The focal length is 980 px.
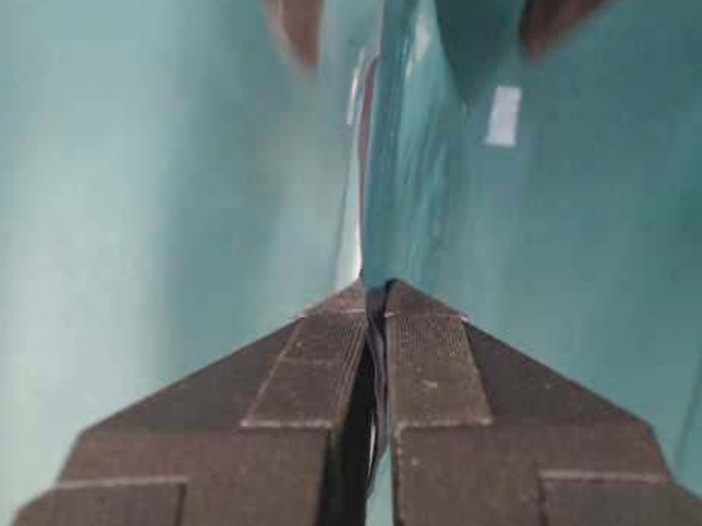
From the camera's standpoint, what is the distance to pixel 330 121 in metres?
0.302

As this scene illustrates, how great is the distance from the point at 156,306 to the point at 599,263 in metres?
0.147

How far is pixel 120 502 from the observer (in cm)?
8.0

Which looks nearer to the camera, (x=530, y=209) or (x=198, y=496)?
(x=198, y=496)

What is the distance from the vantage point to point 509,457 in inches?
3.28

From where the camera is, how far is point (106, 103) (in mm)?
295

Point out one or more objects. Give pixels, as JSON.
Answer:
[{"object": "bag", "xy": [409, 121]}]

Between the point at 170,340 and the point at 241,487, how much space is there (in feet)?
0.817

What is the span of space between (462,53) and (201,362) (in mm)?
131

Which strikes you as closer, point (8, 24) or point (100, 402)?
point (8, 24)

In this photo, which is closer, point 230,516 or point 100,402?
point 230,516

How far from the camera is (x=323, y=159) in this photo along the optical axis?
1.005ft

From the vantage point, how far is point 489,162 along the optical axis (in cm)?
31.1

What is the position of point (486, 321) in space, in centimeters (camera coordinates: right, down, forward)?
(4.6, 2.0, 33.1)

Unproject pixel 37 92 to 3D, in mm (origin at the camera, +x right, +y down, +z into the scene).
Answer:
(-92, -50, 292)

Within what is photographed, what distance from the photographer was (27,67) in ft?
0.949

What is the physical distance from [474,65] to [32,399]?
0.179m

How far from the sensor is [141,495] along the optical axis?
8.0 centimetres
